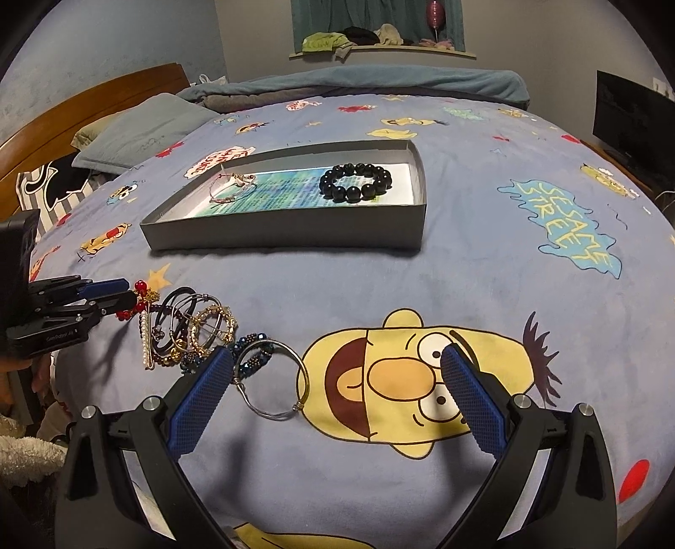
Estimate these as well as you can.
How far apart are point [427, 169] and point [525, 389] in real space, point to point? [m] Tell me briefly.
Measured in 3D, the distance from point [427, 169] to point [525, 389] is 0.270 m.
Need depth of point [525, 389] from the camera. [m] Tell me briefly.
The z-distance from the camera to point [525, 389] is 0.104 m.
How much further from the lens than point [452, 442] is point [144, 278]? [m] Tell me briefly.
Along the optical axis, point [144, 278] is offset behind point [452, 442] by 0.123 m.
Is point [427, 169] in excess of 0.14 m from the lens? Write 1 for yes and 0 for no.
1
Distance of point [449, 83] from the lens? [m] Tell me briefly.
The z-distance from the camera to point [449, 83] is 0.828 m.
